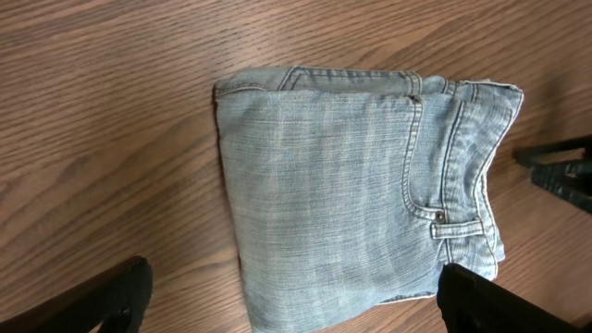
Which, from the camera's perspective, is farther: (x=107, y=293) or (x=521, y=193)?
(x=521, y=193)

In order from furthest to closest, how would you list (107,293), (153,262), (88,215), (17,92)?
(153,262) → (88,215) → (17,92) → (107,293)

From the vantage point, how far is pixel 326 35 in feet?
0.846

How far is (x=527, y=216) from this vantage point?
14.63 inches

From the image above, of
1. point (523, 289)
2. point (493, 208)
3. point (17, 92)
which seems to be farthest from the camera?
point (523, 289)

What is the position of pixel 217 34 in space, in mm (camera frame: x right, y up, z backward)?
(-63, 104, -235)

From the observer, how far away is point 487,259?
0.852ft

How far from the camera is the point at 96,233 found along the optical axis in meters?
0.241

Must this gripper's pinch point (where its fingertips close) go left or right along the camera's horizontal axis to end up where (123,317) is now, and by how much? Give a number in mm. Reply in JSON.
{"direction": "left", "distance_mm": 47}

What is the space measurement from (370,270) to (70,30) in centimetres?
28.8

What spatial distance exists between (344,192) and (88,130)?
0.658 feet

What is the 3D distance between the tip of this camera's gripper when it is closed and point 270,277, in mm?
160

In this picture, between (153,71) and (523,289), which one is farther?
(523,289)

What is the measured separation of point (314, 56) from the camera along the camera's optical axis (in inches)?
10.19

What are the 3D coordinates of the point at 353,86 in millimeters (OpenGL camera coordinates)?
(49, 70, -260)

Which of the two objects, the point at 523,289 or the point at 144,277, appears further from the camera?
the point at 523,289

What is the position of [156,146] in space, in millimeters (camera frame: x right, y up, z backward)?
(-113, 17, -240)

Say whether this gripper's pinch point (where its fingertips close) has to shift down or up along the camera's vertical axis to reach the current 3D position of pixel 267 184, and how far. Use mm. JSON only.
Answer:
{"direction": "up", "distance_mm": 21}

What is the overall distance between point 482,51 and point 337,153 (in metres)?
0.205

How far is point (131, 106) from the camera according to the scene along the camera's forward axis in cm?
22.9

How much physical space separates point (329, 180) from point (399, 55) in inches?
5.63

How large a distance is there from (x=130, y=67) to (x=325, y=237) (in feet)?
0.644

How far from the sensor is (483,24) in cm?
29.7

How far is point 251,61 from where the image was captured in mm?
246

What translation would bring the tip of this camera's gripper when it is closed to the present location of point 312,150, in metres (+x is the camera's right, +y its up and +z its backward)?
(0.012, 0.046, -0.130)

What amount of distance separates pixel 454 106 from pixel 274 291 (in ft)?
0.705

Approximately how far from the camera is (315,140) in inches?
8.85
